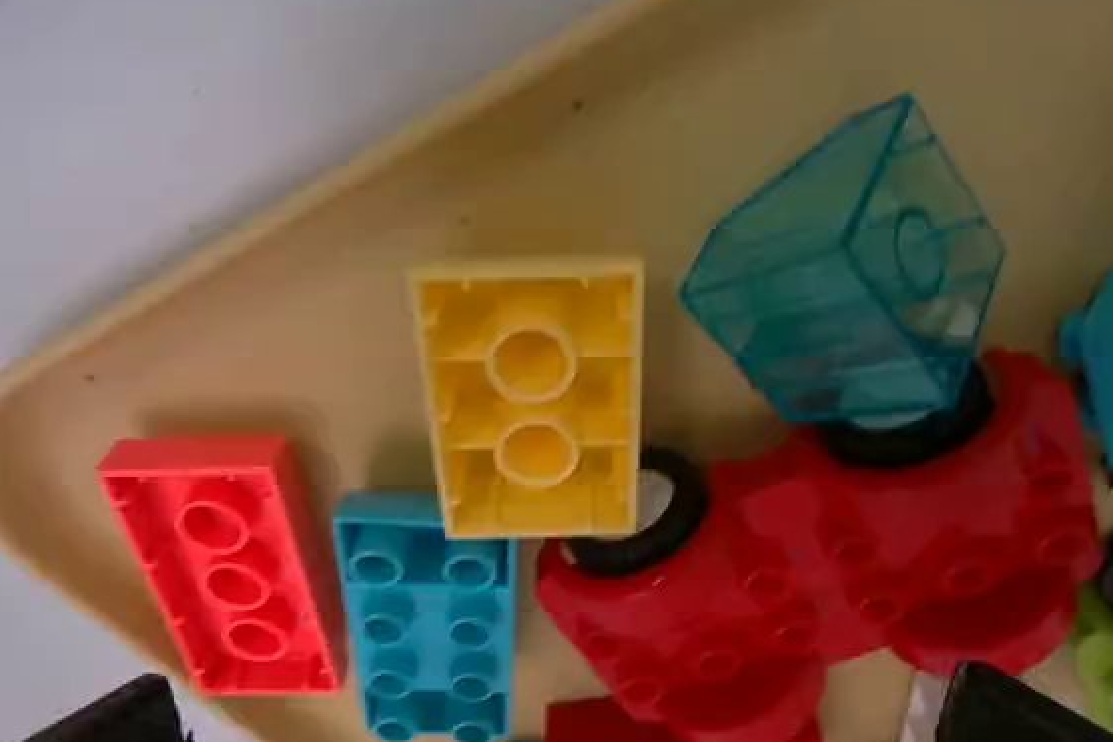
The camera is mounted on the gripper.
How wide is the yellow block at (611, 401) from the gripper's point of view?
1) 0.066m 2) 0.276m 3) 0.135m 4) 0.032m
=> 4) 0.032m
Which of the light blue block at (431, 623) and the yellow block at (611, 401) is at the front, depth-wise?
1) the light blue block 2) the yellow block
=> 2) the yellow block
